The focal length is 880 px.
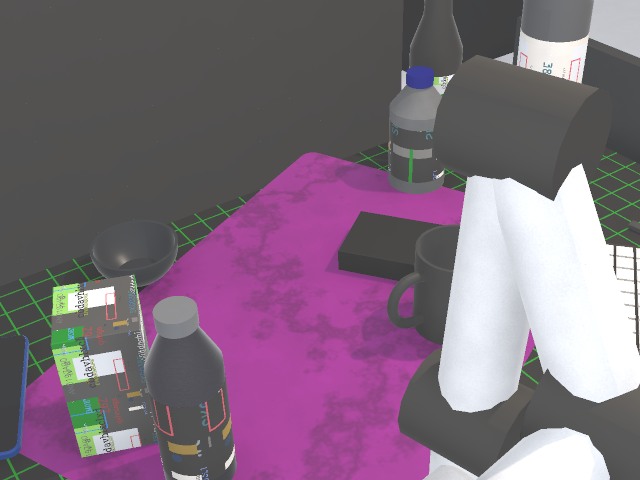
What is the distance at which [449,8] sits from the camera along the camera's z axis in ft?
3.159

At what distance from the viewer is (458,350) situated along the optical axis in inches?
18.00

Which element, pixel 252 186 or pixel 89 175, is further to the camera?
pixel 252 186

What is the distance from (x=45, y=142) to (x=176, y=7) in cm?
23.8

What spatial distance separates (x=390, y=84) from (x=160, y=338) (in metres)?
0.884

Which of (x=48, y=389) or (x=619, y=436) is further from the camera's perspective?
(x=48, y=389)

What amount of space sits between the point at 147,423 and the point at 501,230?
389mm

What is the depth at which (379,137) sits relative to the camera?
1.438 meters

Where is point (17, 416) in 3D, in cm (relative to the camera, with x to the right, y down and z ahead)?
(-25.0, 14.6, 72.8)

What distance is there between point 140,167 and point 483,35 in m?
2.250

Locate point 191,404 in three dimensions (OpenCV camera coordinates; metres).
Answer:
(-0.089, 0.114, 0.610)

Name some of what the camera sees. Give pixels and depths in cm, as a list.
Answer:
- bowl (135, 250): 91.3 cm
- box (103, 363): 65.1 cm

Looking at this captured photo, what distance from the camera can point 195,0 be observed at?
3.713 ft

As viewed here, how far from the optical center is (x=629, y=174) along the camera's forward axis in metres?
1.026

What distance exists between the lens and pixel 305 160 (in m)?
1.074

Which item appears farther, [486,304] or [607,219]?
[607,219]

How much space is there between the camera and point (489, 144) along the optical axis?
39.2 centimetres

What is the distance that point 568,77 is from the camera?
0.998 metres
